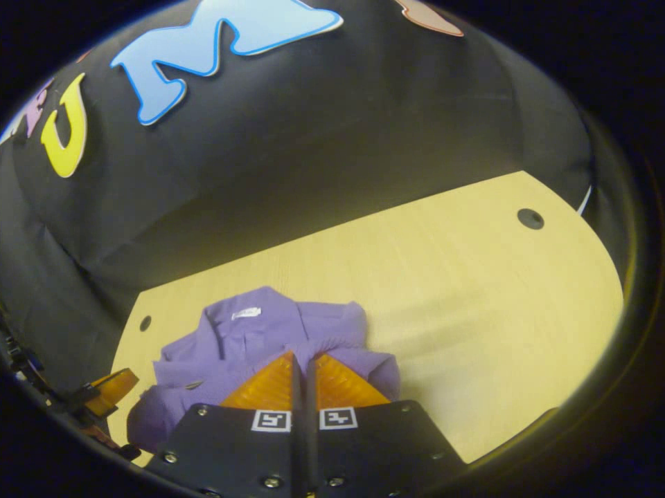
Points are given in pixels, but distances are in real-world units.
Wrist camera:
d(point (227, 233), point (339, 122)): 31.1 cm.
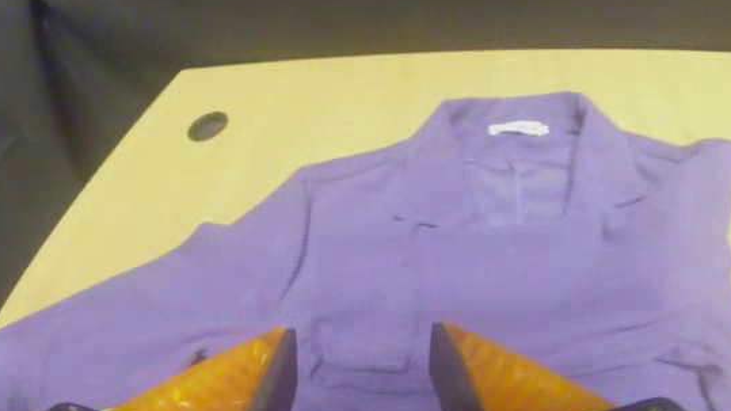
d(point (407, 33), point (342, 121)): 16.6 cm.
